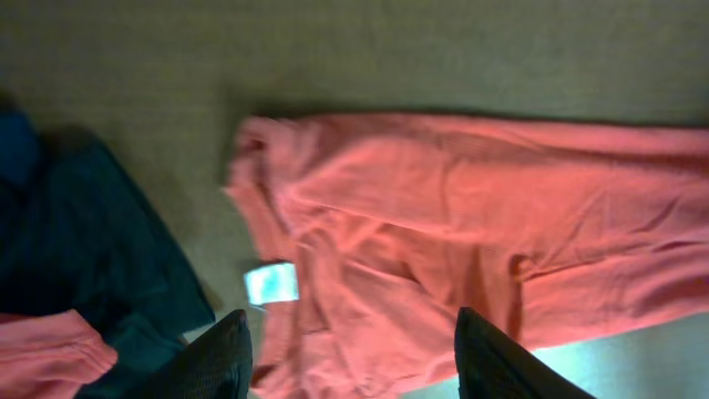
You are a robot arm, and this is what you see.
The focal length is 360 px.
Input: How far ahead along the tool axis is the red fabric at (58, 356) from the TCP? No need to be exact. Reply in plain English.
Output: About 0.07 m.
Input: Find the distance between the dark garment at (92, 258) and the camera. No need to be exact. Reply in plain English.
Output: Its depth is about 0.25 m.
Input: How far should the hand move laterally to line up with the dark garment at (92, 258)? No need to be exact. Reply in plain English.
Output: 0.19 m to the left.
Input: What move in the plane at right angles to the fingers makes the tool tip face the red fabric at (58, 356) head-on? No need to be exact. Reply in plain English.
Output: Needs 0.17 m to the left and 0.10 m down to point at the red fabric at (58, 356).
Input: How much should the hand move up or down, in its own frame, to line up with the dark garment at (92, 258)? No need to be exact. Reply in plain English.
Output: For the arm to point straight at the dark garment at (92, 258), its up/down shift in the gripper's own frame is 0.08 m down.
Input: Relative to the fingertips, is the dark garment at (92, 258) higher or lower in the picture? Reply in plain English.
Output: In the picture, the dark garment at (92, 258) appears higher than the fingertips.
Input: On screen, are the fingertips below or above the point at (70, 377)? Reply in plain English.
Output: The fingertips appear above the point at (70, 377) in the shot.
